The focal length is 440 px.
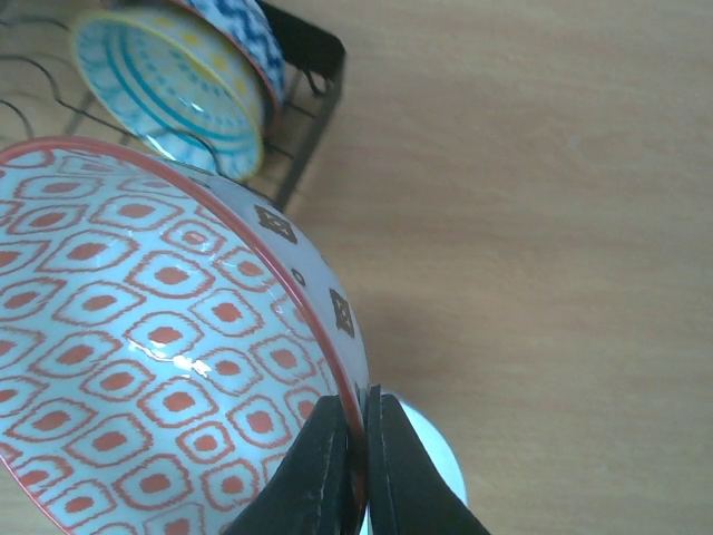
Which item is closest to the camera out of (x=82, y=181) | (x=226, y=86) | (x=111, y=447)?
(x=82, y=181)

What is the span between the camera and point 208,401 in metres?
0.145

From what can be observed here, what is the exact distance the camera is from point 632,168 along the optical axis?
357 mm

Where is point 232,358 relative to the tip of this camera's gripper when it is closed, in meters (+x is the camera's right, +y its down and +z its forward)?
(-0.040, -0.003, 0.048)

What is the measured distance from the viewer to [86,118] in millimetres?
328

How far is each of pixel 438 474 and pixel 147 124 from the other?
318mm

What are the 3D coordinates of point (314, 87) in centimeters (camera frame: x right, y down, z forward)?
(-3.0, -13.7, 33.9)

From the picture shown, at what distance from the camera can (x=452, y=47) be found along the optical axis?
362 millimetres

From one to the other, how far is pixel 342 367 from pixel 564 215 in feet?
1.056

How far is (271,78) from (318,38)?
0.058 m

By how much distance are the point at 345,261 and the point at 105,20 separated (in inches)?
8.06

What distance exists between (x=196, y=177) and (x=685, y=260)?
1.303 ft

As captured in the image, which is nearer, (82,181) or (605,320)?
(82,181)

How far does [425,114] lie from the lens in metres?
0.351

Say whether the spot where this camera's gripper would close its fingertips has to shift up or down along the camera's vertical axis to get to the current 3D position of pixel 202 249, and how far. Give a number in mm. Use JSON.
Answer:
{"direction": "up", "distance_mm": 38}

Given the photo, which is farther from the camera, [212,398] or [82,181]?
[212,398]

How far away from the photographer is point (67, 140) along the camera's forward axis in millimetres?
97

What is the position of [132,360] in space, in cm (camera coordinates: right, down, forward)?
(-7.3, 3.2, 14.4)

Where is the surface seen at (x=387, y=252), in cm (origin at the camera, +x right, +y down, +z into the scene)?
(2.5, -0.9, 33.2)

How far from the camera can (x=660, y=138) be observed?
363 millimetres

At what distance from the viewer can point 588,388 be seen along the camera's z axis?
1.076 ft

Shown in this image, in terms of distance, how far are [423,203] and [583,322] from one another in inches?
6.03

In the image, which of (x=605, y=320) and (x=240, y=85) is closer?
(x=240, y=85)

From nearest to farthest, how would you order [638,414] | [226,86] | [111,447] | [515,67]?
[111,447], [226,86], [638,414], [515,67]

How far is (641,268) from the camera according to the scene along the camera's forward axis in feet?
1.133

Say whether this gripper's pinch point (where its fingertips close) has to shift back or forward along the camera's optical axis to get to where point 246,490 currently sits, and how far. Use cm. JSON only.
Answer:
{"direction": "forward", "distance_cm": 3.9}

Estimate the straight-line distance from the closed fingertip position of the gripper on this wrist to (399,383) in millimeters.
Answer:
231
